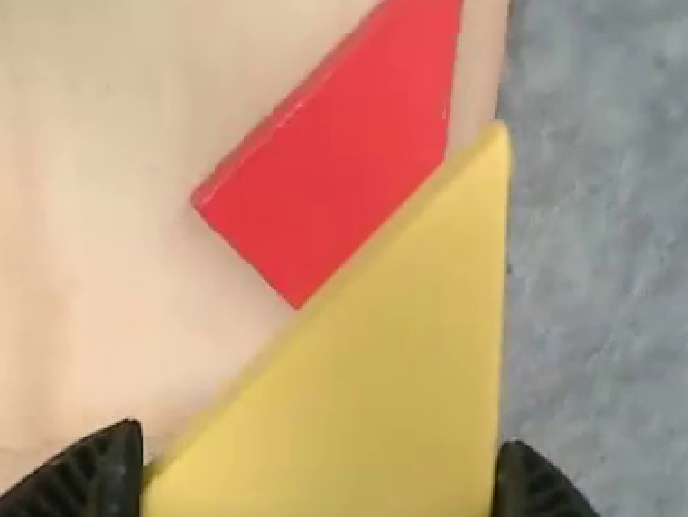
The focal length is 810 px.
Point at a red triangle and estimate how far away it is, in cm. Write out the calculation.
Pixel: (351, 159)
Edges: (243, 253), (458, 32)
Size in pixels = sqrt((458 - 243)**2 + (253 - 32)**2) = 308 px
Real size ~ 6.1 cm
Depth = focal length * real size / size in pixels = 810 * 6.1 / 308 = 16.0 cm
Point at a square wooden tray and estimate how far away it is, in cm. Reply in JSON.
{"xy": [35, 214], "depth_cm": 15.9}
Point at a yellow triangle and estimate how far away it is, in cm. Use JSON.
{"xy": [360, 487], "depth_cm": 11.2}
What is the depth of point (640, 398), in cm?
21.7
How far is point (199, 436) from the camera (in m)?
0.112
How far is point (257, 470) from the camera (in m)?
0.113
